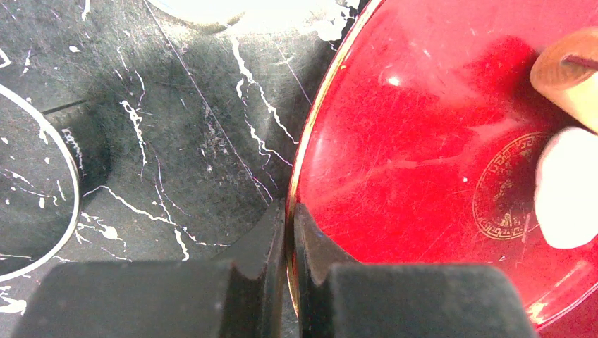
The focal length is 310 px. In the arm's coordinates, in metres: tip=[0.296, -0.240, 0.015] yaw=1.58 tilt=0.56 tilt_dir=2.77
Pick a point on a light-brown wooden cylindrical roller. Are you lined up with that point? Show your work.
Light-brown wooden cylindrical roller: at (563, 80)
Where the gripper would land: (288, 207)
Error right in the image: about 0.124 m
Error up in the image: about 0.060 m
Image right, in the arm's axes = (cos(yaw), sin(yaw)) = (cos(1.58), sin(1.58)) = (-0.009, 1.000)
Image up, in the arm's axes = (-sin(yaw), cos(yaw)) = (-1.000, -0.009)
Move = error right * image right + error up * image up = 0.124 * (-0.009, 1.000) + 0.060 * (-1.000, -0.009) = (-0.061, 0.123) m
Goal = tip + move = (0.296, -0.240) + (-0.061, 0.123) = (0.235, -0.117) m
Length of the move = sqrt((-0.061)^2 + 0.123^2) = 0.137 m
Lined up (within 0.02 m)? 0.137 >= 0.02, so no
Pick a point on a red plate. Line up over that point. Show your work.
Red plate: at (432, 123)
Where the gripper would land: (288, 207)
Error right in the image: about 0.072 m
Error up in the image: about 0.038 m
Image right, in the arm's axes = (cos(yaw), sin(yaw)) = (cos(1.58), sin(1.58)) = (-0.009, 1.000)
Image up, in the arm's axes = (-sin(yaw), cos(yaw)) = (-1.000, -0.009)
Move = error right * image right + error up * image up = 0.072 * (-0.009, 1.000) + 0.038 * (-1.000, -0.009) = (-0.039, 0.072) m
Goal = tip + move = (0.296, -0.240) + (-0.039, 0.072) = (0.257, -0.168) m
Length of the move = sqrt((-0.039)^2 + 0.072^2) = 0.082 m
Lined up already (within 0.02 m)? 0.082 >= 0.02, so no
